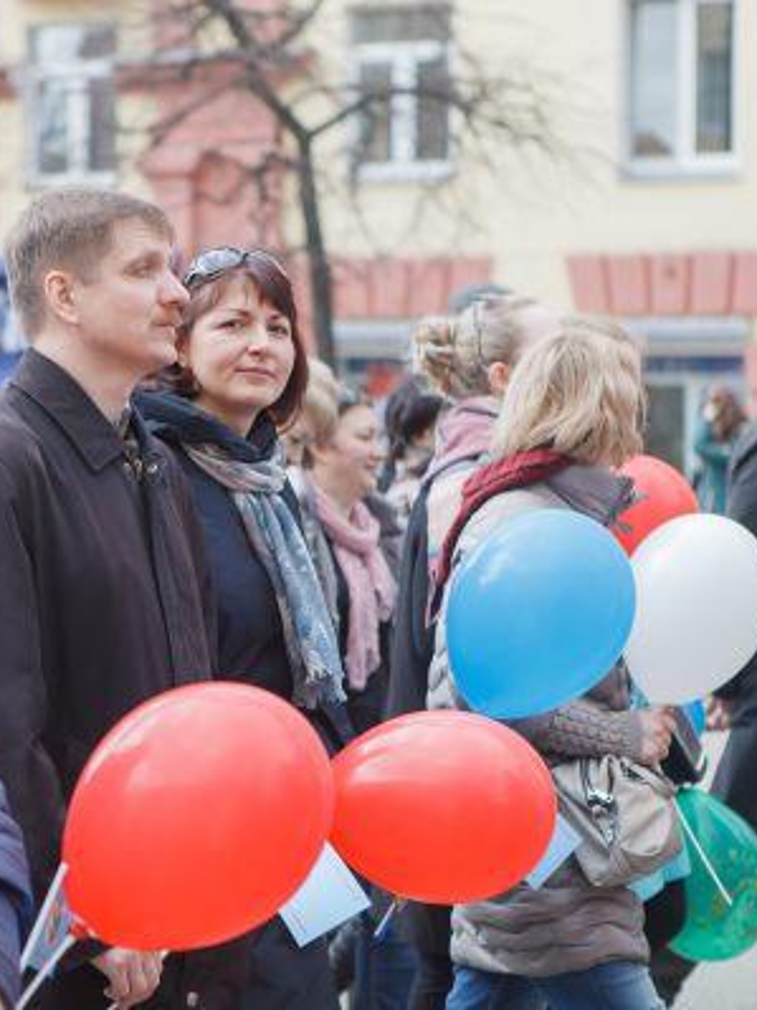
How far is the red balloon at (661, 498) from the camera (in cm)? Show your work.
Opposite edges: (613, 531), (688, 480)
Real span ≈ 21.5 cm
Apparent span = √((688 - 613)² + (531 - 480)²) = 91 px
Focal length ≈ 2590 px
Depth = focal length · real span / apparent span = 2590 · 21.5 / 91 = 611.9 cm
